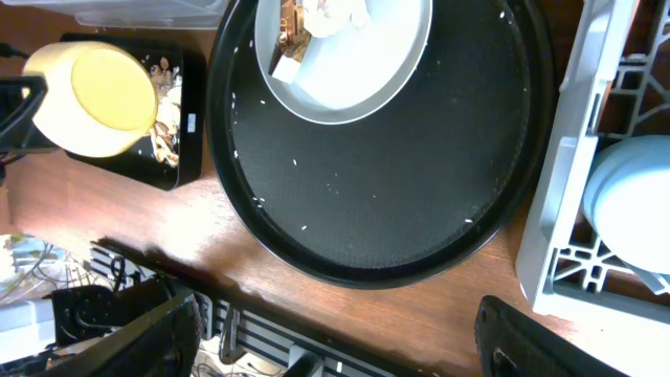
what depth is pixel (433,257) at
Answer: 0.331m
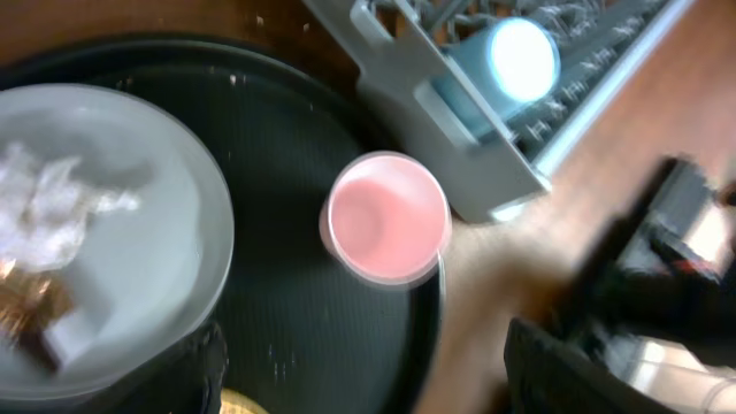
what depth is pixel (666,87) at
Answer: 0.452m
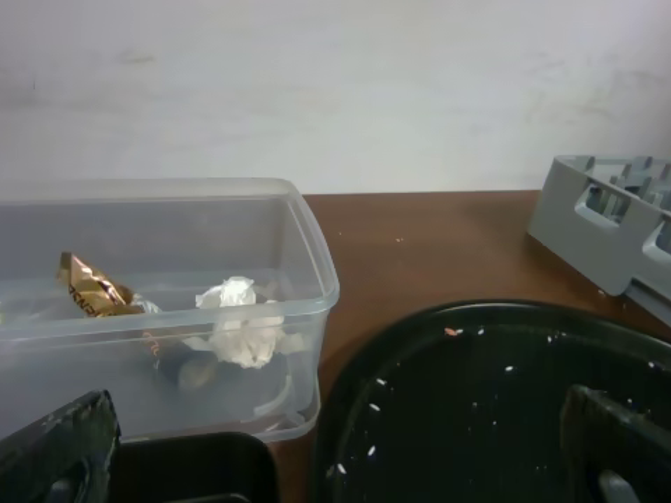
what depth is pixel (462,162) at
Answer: 0.692m
